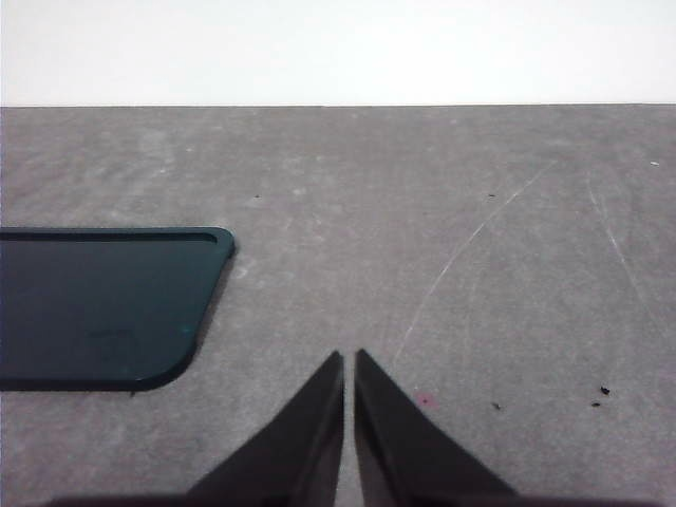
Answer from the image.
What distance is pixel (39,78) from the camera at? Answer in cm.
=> 66.8cm
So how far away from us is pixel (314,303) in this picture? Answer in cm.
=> 32.1cm
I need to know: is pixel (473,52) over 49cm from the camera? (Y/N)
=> Y
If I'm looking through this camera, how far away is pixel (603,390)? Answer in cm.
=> 25.9cm
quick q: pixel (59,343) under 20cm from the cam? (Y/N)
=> N
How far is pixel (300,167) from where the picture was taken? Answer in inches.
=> 20.0in
